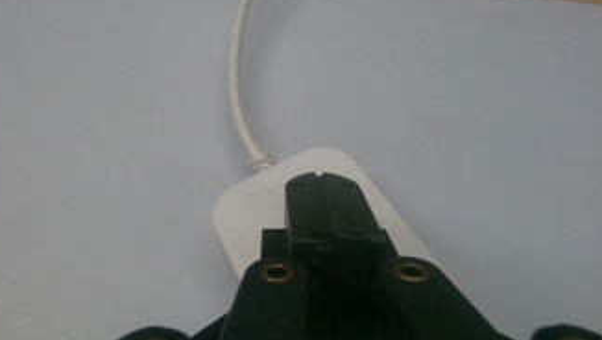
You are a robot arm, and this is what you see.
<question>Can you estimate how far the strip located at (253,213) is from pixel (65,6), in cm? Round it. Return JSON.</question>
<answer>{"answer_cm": 29}</answer>
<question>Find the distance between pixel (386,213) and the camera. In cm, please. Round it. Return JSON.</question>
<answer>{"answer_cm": 16}</answer>
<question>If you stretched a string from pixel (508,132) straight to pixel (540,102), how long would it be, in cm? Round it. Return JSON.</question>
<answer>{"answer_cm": 3}</answer>
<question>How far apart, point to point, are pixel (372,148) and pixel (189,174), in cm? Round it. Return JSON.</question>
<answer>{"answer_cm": 10}</answer>
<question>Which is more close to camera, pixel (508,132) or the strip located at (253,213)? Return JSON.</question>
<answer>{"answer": "strip located at (253,213)"}</answer>
